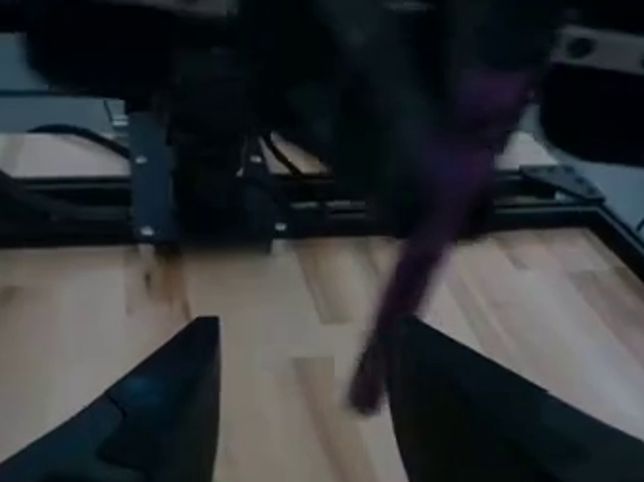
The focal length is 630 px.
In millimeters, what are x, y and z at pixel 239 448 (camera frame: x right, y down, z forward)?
(-49, 122, 366)

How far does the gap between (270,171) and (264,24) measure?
41.9cm

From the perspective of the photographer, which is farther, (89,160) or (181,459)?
(89,160)

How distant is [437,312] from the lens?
1.615ft

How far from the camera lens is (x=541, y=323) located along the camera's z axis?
50.3cm

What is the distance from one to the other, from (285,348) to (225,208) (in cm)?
13.2

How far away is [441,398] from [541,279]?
19.44 inches

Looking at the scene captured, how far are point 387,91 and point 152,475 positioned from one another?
0.080 metres

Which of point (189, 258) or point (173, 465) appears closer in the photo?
point (173, 465)

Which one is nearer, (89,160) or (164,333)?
(164,333)

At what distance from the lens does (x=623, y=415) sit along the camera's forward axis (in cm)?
44.3

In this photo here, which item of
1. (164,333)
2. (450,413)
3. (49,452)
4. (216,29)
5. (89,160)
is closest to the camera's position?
(49,452)

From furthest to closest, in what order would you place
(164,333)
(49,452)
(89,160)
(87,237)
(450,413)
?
1. (89,160)
2. (87,237)
3. (164,333)
4. (450,413)
5. (49,452)

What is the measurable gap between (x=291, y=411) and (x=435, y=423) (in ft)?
1.048

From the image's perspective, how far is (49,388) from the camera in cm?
37.1

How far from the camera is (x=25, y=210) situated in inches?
17.94

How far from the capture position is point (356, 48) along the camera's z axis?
12.2cm

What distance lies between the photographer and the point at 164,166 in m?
0.540

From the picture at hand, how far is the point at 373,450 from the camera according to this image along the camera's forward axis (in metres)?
0.383

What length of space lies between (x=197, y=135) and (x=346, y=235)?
0.524 feet

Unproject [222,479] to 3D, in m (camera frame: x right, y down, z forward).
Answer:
(-0.057, 0.134, 0.348)

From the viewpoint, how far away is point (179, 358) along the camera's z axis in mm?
84

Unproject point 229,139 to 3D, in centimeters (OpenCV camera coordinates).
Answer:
(-7.3, -7.9, 48.1)
